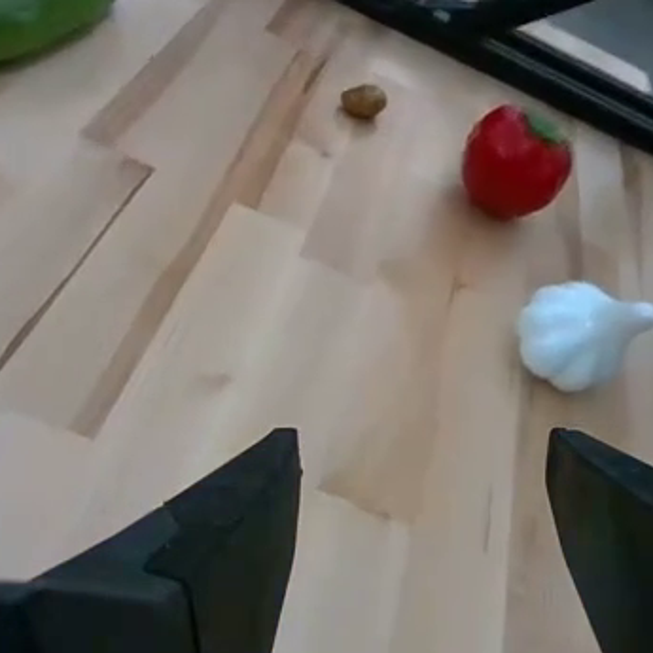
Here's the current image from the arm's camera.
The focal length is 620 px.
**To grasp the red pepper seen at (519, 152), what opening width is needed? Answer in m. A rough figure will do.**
0.07 metres

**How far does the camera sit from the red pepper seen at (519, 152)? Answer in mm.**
366 millimetres

